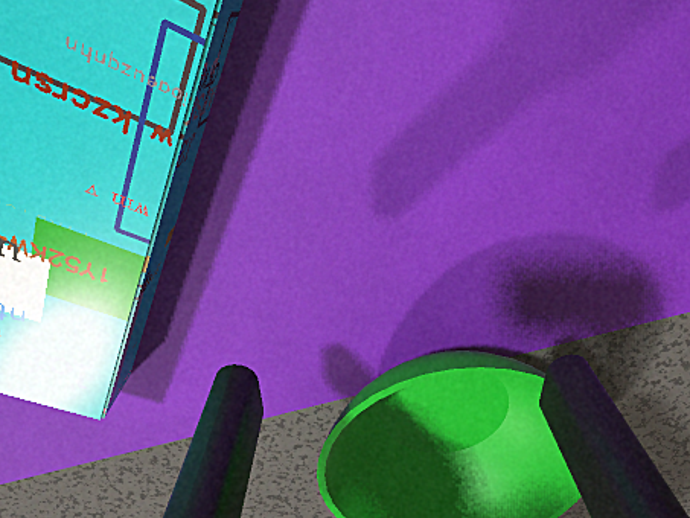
Need depth of the bowl seen at column 447, row 456 from the camera. In centimetres, please.
21.3 cm.
Need depth of point column 422, row 5 from the camera. In centimetres, please.
12.9 cm.
Need depth of the book seen at column 44, row 131 from the camera. In centimetres, please.
12.4 cm.
Need depth of point column 284, row 25 from the camera. In centimetres, please.
13.2 cm.
